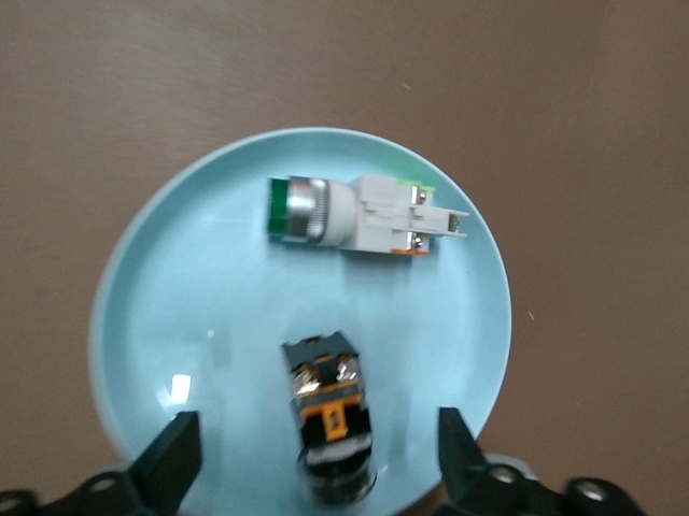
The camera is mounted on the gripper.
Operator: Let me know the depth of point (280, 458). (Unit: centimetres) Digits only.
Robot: 19.6
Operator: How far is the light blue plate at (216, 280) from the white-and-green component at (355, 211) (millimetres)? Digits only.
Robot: 68
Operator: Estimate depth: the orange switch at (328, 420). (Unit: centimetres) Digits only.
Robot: 16.9
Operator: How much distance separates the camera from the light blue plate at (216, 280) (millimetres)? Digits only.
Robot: 182
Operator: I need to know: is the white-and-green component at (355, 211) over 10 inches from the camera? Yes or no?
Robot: No
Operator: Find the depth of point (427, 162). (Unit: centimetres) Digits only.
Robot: 18.6
